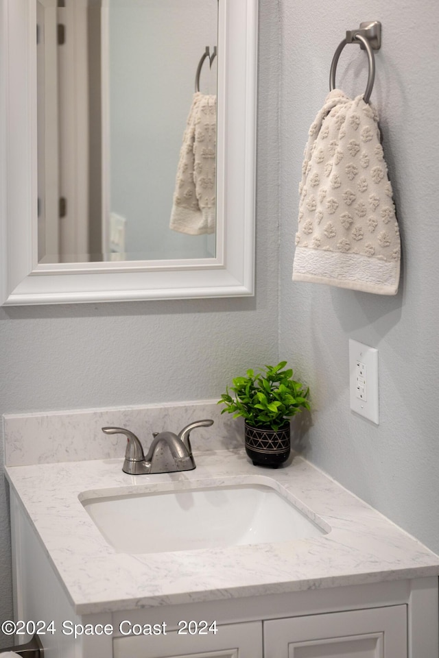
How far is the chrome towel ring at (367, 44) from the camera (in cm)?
128.0
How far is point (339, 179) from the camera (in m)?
1.249
